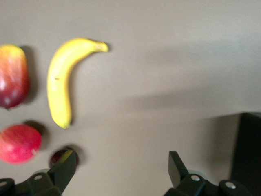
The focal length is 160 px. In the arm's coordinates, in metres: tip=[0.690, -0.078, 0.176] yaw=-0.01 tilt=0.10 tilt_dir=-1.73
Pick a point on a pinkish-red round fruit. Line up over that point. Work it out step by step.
Pinkish-red round fruit: pixel (18, 143)
Going straight down, the gripper lands at: (128, 113)
Gap right in the picture: about -0.206 m
Gap up in the picture: about -0.039 m
Picture right, in the arm's axes = (cos(yaw), sin(yaw)) = (cos(-0.01), sin(-0.01)) = (1.000, -0.010)
Picture up, in the arm's axes = (-sin(yaw), cos(yaw)) = (0.010, 1.000)
Move = gap right * picture right + gap up * picture up = -0.206 * (1.000, -0.010) + (-0.039) * (0.010, 1.000) = (-0.206, -0.037) m
Goal = tip + move = (0.690, -0.078) + (-0.206, -0.037) = (0.484, -0.115) m
Length of the move = sqrt((-0.206)^2 + (-0.037)^2) = 0.209 m
Already lined up (within 0.02 m)? 0.209 >= 0.02, so no
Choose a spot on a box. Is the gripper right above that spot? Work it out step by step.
Box: pixel (248, 155)
Going straight down, the gripper lands at: (128, 113)
Gap right in the picture: about 0.238 m
Gap up in the picture: about -0.078 m
Picture right, in the arm's axes = (cos(yaw), sin(yaw)) = (cos(-0.01), sin(-0.01)) = (1.000, -0.010)
Picture up, in the arm's axes = (-sin(yaw), cos(yaw)) = (0.010, 1.000)
Move = gap right * picture right + gap up * picture up = 0.238 * (1.000, -0.010) + (-0.078) * (0.010, 1.000) = (0.237, -0.080) m
Goal = tip + move = (0.690, -0.078) + (0.237, -0.080) = (0.927, -0.158) m
Length of the move = sqrt(0.237^2 + (-0.080)^2) = 0.250 m
Lined up (within 0.02 m)? 0.250 >= 0.02, so no
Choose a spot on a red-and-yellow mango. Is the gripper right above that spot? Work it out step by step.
Red-and-yellow mango: pixel (12, 75)
Going straight down, the gripper lands at: (128, 113)
Gap right in the picture: about -0.203 m
Gap up in the picture: about 0.086 m
Picture right, in the arm's axes = (cos(yaw), sin(yaw)) = (cos(-0.01), sin(-0.01)) = (1.000, -0.010)
Picture up, in the arm's axes = (-sin(yaw), cos(yaw)) = (0.010, 1.000)
Move = gap right * picture right + gap up * picture up = -0.203 * (1.000, -0.010) + 0.086 * (0.010, 1.000) = (-0.202, 0.088) m
Goal = tip + move = (0.690, -0.078) + (-0.202, 0.088) = (0.488, 0.010) m
Length of the move = sqrt((-0.202)^2 + 0.088^2) = 0.220 m
Lined up (within 0.02 m)? 0.220 >= 0.02, so no
